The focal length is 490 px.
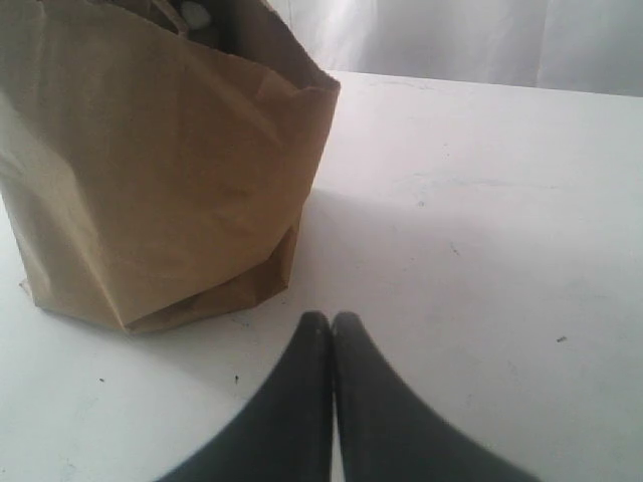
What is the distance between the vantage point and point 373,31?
2.542 ft

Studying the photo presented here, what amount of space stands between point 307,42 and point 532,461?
74.3 cm

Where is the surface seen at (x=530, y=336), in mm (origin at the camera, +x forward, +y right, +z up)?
(328, 138, -77)

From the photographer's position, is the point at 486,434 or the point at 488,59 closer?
the point at 486,434

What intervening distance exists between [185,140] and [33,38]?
0.250 feet

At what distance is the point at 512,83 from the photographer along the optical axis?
73.8 cm

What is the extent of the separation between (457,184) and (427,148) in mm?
76

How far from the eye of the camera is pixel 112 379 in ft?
1.036

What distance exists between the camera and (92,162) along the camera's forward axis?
24.5cm

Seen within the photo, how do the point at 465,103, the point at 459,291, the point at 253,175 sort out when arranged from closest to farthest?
the point at 253,175 < the point at 459,291 < the point at 465,103

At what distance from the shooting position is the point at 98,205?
25.7 cm

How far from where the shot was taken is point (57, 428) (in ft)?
0.950

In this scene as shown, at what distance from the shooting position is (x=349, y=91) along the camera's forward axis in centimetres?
68.4

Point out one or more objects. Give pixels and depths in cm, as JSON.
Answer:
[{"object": "bag", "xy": [152, 171], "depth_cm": 24.6}]

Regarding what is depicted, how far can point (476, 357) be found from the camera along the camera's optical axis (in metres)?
0.317

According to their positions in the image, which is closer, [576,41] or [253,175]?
[253,175]

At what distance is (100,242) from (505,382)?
0.823ft

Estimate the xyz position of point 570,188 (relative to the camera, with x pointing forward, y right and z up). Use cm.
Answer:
(46.3, 23.2, 2.9)
